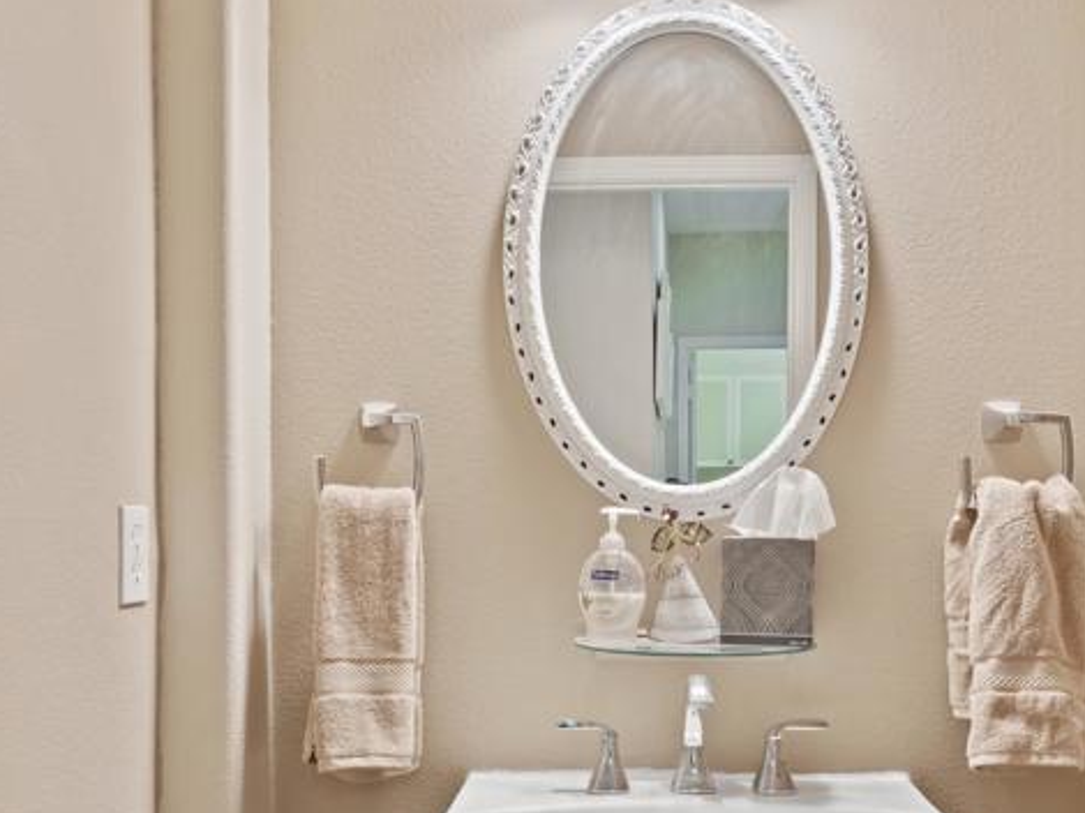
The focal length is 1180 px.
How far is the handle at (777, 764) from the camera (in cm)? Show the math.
Edge pixels: (802, 718), (761, 796)
Actual size ≈ 10.9 cm
Size in the image = √((802 − 761)² + (796 − 718)²) = 88 px
Depth = focal length × actual size / size in the image = 1180 × 10.9 / 88 = 146.2 cm
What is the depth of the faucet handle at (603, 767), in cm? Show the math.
Edge pixels: (581, 718), (617, 794)
Actual size ≈ 10.2 cm
Size in the image = √((617 − 581)² + (794 − 718)²) = 84 px
Depth = focal length × actual size / size in the image = 1180 × 10.2 / 84 = 143.3 cm
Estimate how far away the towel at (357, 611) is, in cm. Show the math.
Edge pixels: (376, 486), (362, 774)
Actual size ≈ 37.3 cm
Size in the image = √((376 − 362)² + (774 − 486)²) = 288 px
Depth = focal length × actual size / size in the image = 1180 × 37.3 / 288 = 152.8 cm
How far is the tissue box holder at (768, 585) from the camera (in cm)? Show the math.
Edge pixels: (768, 536), (768, 645)
Actual size ≈ 13.8 cm
Size in the image = 645 − 536 = 109 px
Depth = focal length × actual size / size in the image = 1180 × 13.8 / 109 = 149.4 cm
